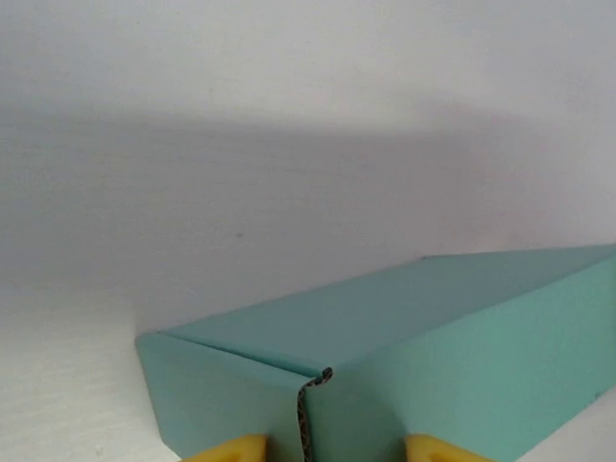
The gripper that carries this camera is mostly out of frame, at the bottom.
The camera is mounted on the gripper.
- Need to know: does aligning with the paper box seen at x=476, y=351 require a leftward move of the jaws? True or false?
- false
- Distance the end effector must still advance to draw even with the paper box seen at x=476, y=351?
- 2.0 centimetres
